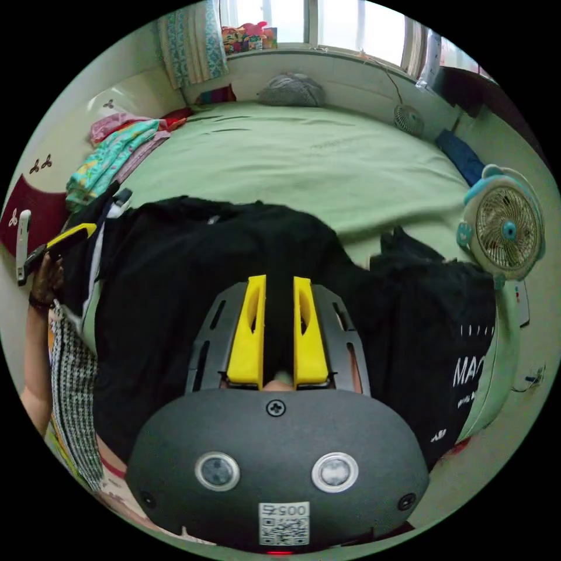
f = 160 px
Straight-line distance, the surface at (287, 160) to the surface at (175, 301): 381 millimeters.
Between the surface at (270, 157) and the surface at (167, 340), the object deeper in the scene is the surface at (270, 157).
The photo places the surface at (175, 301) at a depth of 211 millimeters.
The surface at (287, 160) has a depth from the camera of 326 millimeters.
